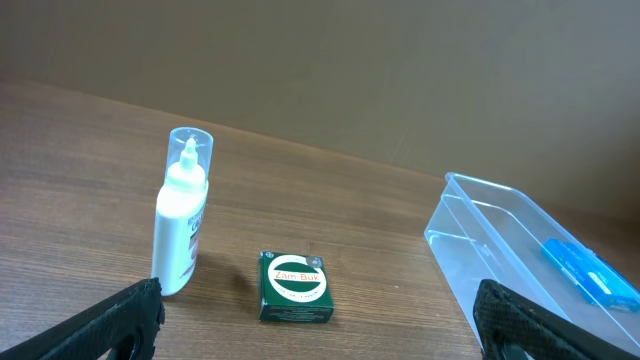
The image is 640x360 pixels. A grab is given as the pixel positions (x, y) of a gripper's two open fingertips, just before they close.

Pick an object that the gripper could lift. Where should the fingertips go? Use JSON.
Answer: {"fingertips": [[148, 167], [218, 185]]}

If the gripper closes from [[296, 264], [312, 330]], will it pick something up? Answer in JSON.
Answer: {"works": true}

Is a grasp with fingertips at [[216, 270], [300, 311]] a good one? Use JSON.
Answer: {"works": false, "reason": "finger_hits_object"}

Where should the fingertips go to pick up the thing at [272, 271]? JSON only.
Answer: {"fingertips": [[254, 256], [261, 333]]}

